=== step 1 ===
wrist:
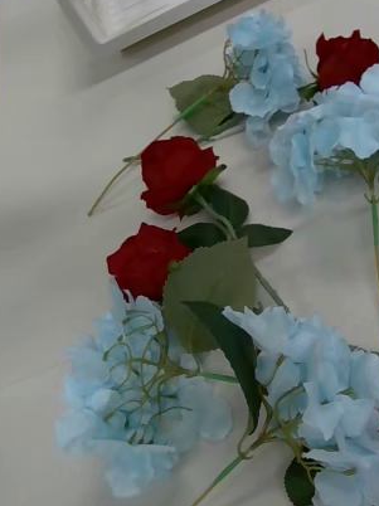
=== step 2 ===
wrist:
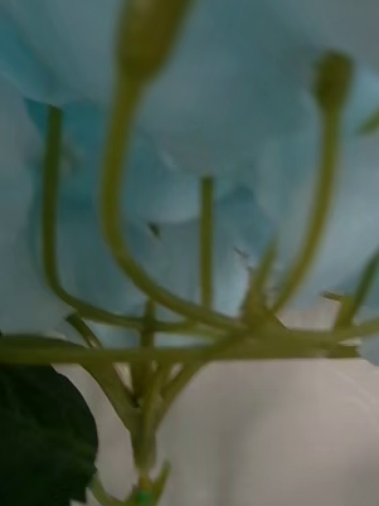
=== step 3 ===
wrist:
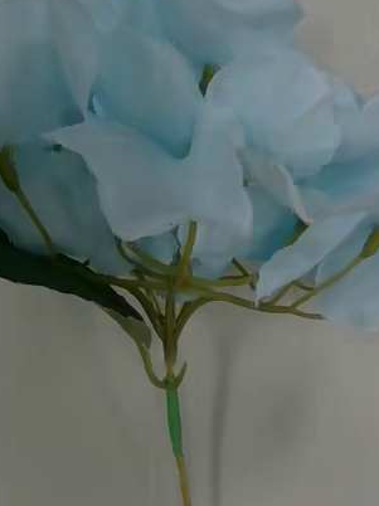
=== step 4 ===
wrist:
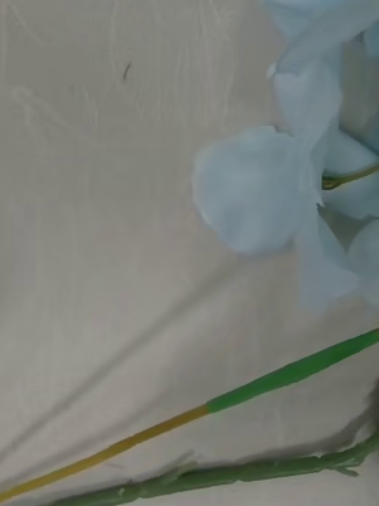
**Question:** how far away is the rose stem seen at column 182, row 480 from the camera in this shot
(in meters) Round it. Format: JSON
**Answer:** {"value_m": 0.17}

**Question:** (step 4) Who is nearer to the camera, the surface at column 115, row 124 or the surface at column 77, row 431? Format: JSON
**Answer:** {"value": "surface at column 115, row 124"}

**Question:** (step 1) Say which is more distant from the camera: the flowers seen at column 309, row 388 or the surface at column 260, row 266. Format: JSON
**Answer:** {"value": "surface at column 260, row 266"}

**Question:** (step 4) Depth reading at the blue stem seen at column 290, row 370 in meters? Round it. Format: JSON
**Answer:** {"value_m": 0.15}

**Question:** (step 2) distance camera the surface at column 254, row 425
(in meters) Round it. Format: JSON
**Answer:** {"value_m": 0.12}

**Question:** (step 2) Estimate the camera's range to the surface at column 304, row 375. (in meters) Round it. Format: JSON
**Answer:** {"value_m": 0.11}

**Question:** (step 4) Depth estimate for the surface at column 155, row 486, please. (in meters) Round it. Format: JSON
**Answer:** {"value_m": 0.16}

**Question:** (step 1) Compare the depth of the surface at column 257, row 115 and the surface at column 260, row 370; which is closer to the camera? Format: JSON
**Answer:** {"value": "surface at column 260, row 370"}

